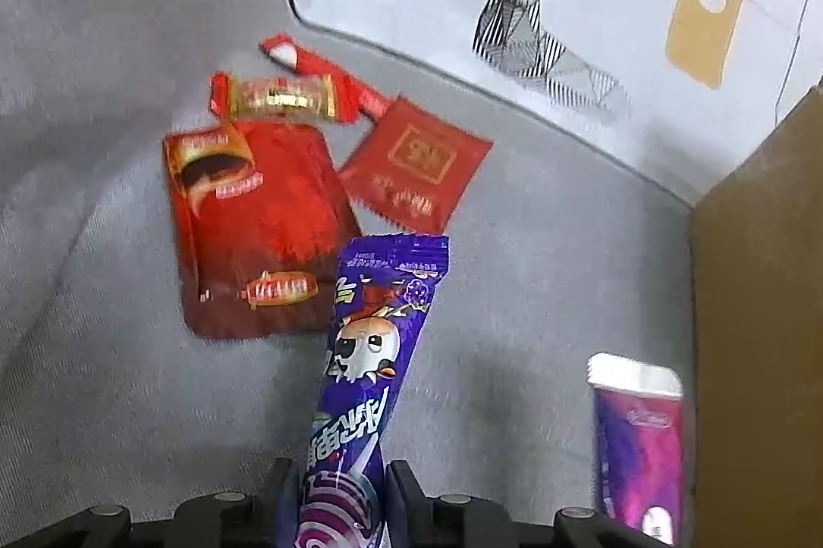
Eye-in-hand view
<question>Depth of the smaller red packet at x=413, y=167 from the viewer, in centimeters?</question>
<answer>26.3 cm.</answer>
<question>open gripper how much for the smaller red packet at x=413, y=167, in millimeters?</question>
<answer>55 mm.</answer>
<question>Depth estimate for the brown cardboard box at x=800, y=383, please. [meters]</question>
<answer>0.187 m.</answer>
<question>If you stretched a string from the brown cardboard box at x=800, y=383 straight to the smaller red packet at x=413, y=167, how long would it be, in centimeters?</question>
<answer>21.0 cm.</answer>
